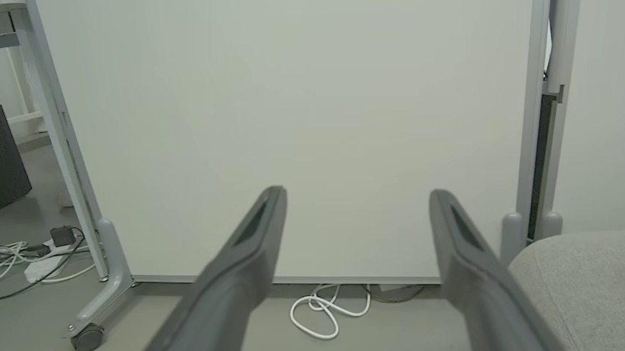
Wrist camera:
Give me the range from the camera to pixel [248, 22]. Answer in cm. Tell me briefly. It's about 69.9 centimeters away.
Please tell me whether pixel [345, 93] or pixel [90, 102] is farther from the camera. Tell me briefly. Looks like pixel [90, 102].
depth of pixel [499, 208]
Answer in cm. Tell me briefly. 71.6 centimeters, roughly.
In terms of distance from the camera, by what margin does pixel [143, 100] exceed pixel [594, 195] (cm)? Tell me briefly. That's about 15.2 centimeters.
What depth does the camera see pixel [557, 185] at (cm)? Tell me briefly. Roughly 66.9 centimeters from the viewpoint.
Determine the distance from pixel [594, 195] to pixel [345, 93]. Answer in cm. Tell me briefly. Around 54.4 centimeters.
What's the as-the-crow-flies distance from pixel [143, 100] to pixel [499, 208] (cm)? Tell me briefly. They're about 78.0 centimeters apart.
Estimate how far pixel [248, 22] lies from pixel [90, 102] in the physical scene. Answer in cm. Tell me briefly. That's roughly 40.6 centimeters.
